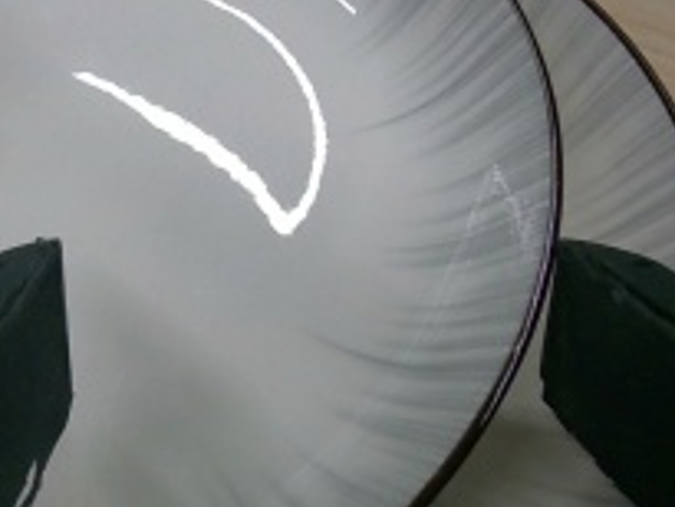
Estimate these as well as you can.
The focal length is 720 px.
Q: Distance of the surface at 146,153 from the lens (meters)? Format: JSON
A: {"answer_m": 0.15}
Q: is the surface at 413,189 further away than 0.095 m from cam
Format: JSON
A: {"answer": true}
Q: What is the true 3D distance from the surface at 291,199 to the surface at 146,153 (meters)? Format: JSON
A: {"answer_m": 0.04}
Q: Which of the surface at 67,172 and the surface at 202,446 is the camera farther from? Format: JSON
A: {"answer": "surface at 67,172"}
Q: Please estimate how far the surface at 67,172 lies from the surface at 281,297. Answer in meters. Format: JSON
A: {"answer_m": 0.06}
